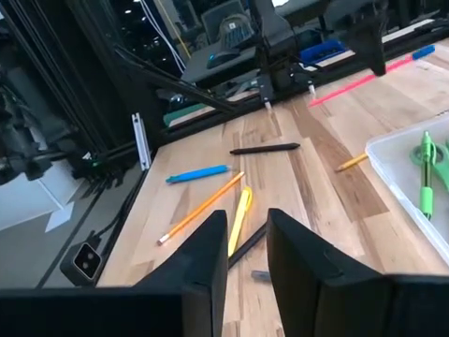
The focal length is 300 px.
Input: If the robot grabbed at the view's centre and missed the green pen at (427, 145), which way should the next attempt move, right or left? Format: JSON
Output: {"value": "right"}
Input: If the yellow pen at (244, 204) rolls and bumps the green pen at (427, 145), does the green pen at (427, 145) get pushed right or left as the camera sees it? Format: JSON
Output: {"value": "right"}
